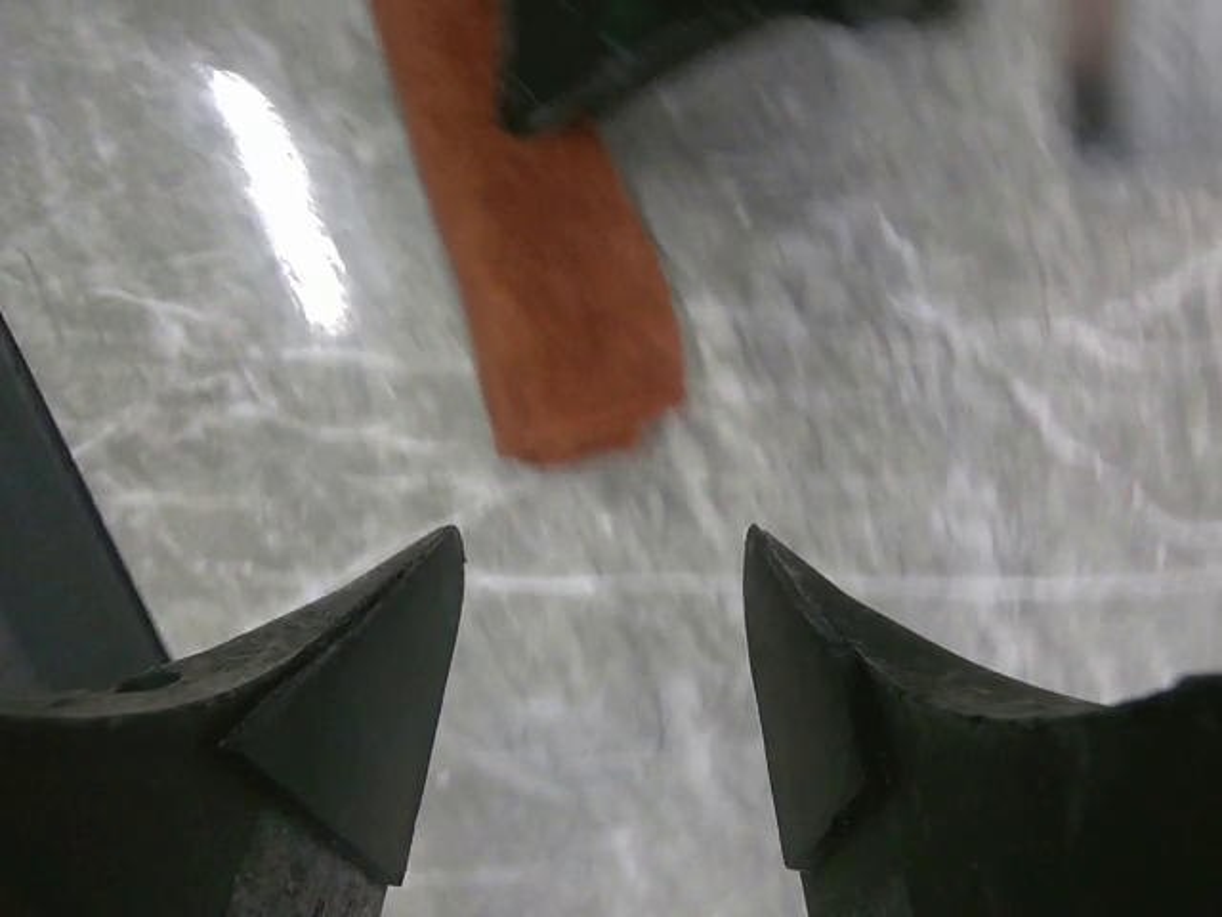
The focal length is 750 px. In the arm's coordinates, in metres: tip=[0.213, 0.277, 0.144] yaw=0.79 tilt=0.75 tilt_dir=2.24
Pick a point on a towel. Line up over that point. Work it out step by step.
Towel: at (545, 287)
Spot straight below the gripper: (575, 455)
Offset right in the image ≈ -0.011 m
Offset up in the image ≈ 0.057 m
Image right, in the arm's axes = (cos(yaw), sin(yaw)) = (cos(0.79), sin(0.79)) = (0.704, 0.710)
Image up, in the arm's axes = (-sin(yaw), cos(yaw)) = (-0.710, 0.704)
Move = offset right × image right + offset up × image up = -0.011 × (0.704, 0.710) + 0.057 × (-0.710, 0.704) = (-0.048, 0.032) m
Target = tip + move = (0.213, 0.277) + (-0.048, 0.032) = (0.165, 0.309) m
Length of the move = √((-0.048)² + 0.032²) = 0.058 m
Lined up before the move (within 0.02 m)? 0.058 ≥ 0.02, so no
